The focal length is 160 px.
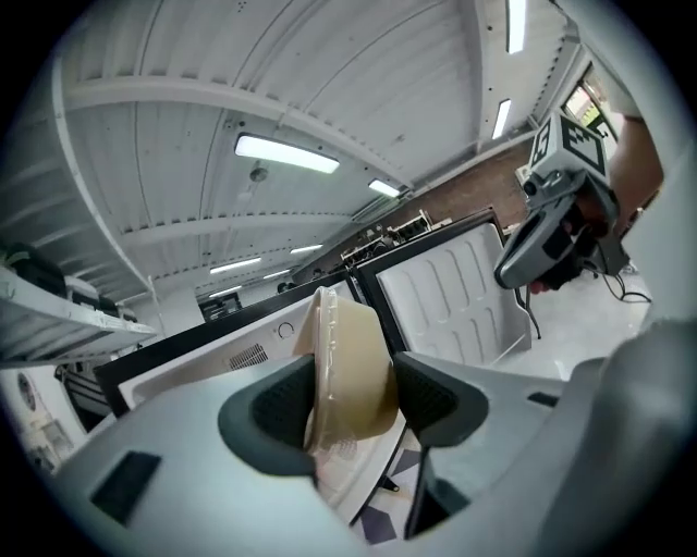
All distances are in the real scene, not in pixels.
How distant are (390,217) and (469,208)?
215.6cm

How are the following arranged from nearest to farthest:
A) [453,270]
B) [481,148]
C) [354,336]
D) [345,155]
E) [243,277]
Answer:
[354,336], [453,270], [345,155], [481,148], [243,277]

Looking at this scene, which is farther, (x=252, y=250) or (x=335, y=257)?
(x=335, y=257)

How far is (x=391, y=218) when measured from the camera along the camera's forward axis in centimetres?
456.4

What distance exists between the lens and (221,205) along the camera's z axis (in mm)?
1913

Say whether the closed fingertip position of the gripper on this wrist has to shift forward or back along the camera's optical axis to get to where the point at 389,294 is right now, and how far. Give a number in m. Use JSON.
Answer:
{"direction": "forward", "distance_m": 0.209}

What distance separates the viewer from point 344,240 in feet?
16.139

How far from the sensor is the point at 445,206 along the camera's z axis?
146.29 inches

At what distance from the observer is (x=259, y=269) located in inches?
169.16

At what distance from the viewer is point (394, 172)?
2.962 metres

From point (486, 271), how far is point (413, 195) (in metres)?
4.429

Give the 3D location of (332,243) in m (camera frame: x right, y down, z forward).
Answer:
(-0.541, -0.974, 4.813)

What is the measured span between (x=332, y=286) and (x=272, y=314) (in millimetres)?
134

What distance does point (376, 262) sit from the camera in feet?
1.084

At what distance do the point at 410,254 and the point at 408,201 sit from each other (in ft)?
15.122

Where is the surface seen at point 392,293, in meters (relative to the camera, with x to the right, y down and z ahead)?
(0.085, 0.036, 0.326)

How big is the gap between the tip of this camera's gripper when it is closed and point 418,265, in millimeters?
275

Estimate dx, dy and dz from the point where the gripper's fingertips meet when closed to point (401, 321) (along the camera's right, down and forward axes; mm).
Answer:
(95, 40, 210)

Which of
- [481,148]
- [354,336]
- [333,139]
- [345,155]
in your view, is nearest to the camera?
[354,336]

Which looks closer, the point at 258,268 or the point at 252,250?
the point at 252,250

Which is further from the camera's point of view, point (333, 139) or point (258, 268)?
point (258, 268)

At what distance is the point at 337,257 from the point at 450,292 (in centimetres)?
465.5

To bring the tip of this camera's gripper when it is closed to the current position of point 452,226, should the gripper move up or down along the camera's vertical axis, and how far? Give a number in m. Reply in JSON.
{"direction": "up", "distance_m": 0.166}

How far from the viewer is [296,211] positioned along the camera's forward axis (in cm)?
323.1

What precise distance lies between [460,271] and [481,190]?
458.2cm

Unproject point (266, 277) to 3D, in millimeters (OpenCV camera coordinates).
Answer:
(-2480, 66, 4503)

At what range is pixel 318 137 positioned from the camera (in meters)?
1.420
